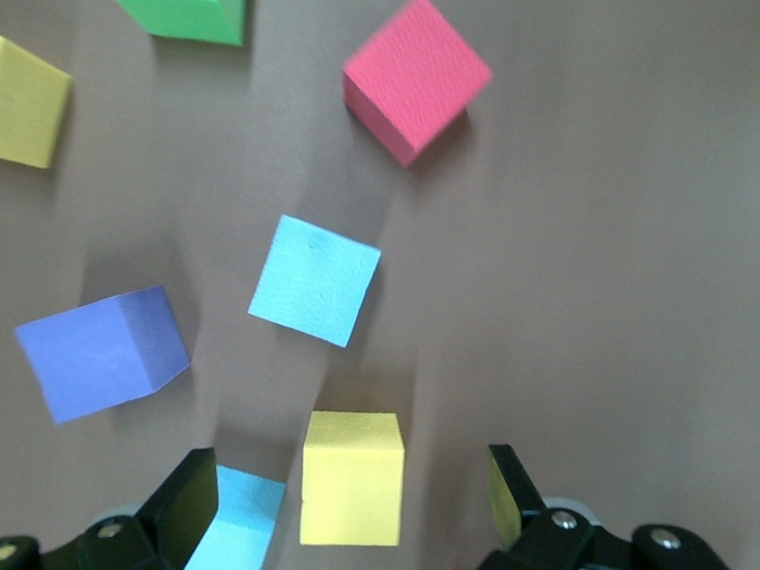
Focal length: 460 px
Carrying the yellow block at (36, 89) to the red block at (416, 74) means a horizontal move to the right in the frame.
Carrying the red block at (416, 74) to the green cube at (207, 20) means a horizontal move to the left in the frame.
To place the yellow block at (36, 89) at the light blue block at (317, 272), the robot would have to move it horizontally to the right in the image.
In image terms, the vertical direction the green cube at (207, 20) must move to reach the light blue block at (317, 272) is down.
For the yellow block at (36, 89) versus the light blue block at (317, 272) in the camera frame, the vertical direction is up.
